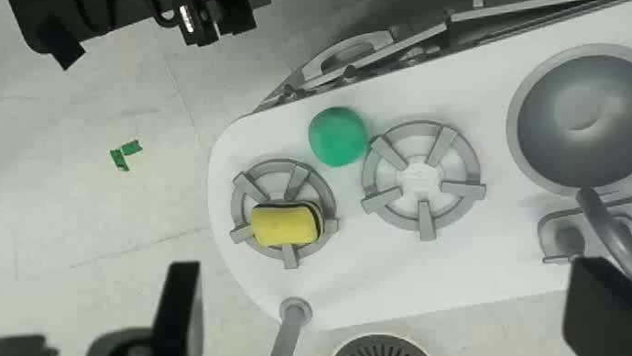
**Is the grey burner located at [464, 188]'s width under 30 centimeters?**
Yes.

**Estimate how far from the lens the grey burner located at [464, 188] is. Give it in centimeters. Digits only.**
77.2

